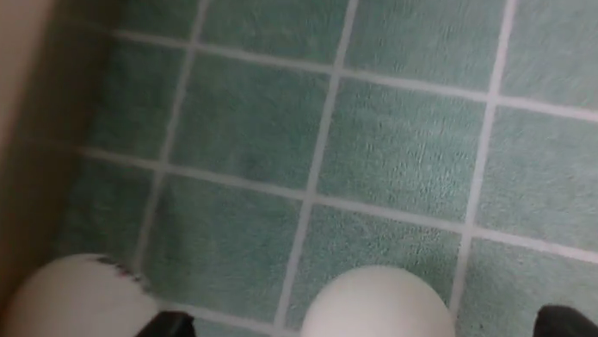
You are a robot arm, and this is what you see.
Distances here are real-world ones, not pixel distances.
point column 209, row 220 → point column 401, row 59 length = 75mm
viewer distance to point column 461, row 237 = 217mm
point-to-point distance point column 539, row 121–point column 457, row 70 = 28mm
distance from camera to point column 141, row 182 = 240mm
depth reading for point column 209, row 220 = 233mm
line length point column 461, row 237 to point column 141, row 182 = 97mm
